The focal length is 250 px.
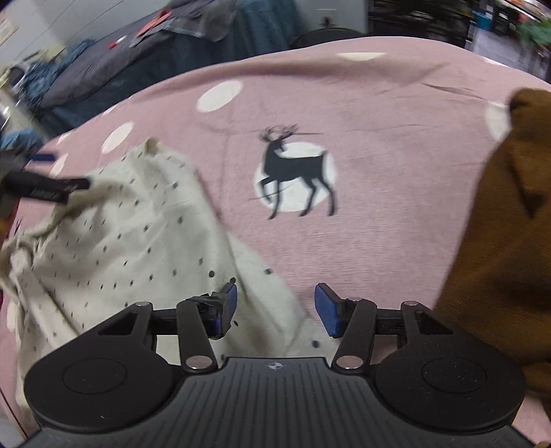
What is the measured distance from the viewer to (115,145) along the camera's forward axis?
1.143 ft

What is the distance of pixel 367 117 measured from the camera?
20.7cm

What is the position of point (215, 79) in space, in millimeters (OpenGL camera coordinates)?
(-94, 219, -340)

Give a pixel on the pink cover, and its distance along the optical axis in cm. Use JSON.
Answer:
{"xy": [378, 241], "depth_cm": 16.0}

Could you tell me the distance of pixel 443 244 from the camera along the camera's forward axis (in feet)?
0.456

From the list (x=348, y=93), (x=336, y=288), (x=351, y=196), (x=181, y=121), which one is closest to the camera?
(x=336, y=288)

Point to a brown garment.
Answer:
[499,241]

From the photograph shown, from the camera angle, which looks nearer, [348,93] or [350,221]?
[350,221]

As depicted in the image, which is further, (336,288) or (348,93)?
(348,93)

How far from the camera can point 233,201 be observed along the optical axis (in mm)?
211

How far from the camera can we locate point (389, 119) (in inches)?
7.61

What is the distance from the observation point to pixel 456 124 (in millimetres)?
153

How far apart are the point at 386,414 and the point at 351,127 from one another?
0.709 ft

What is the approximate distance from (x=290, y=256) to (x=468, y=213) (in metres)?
0.127

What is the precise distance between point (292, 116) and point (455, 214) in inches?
6.88

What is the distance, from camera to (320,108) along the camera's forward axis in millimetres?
234

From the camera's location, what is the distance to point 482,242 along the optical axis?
98mm

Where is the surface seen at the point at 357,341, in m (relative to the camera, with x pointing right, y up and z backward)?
(0.023, -0.033, -0.065)

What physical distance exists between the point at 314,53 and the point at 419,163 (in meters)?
0.206
